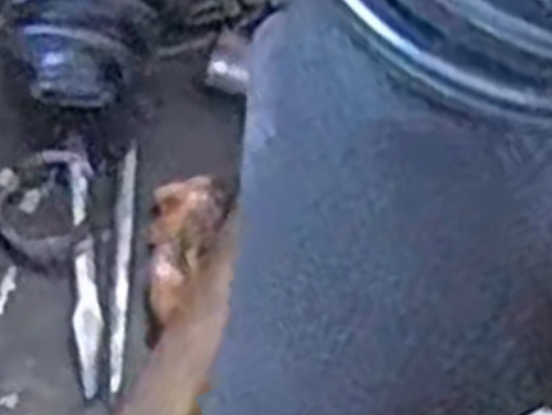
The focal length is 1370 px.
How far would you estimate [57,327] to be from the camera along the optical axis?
567mm

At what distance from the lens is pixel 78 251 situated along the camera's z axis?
0.584 meters

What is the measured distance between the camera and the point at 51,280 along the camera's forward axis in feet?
1.897

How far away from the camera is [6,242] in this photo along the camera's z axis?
587mm

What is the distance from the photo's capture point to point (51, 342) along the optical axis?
562 millimetres
